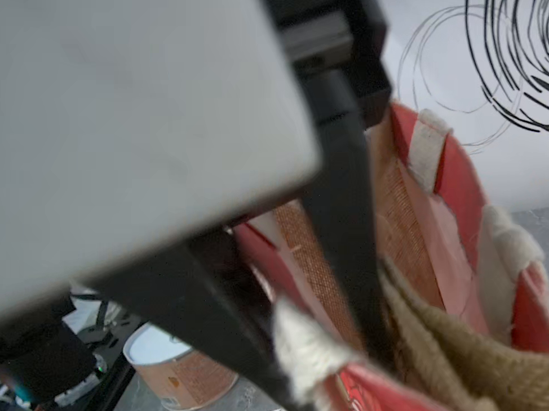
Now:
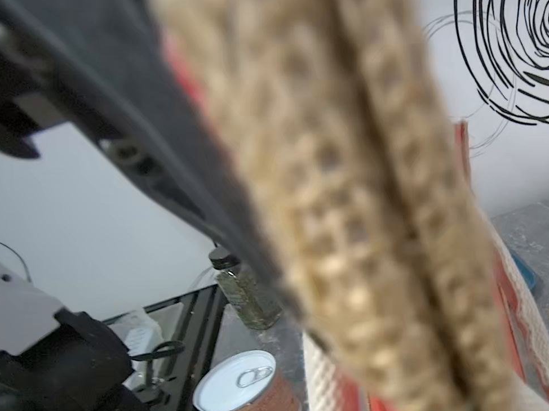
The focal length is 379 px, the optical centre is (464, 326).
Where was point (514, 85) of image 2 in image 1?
[520, 87]
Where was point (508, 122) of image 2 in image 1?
[511, 125]
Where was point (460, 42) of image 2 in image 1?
[468, 35]
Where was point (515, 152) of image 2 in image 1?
[514, 156]
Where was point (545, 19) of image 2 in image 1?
out of view
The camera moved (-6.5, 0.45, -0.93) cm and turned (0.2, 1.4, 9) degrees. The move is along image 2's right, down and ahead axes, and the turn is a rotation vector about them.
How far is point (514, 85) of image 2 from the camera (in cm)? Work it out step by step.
In image 1: (520, 87)
Lens distortion: small, but non-square pixels can throw off triangulation
Depth ≈ 63.4 cm
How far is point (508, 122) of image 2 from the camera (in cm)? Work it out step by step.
In image 1: (511, 125)
Lens distortion: small, but non-square pixels can throw off triangulation
Depth ≈ 66.1 cm
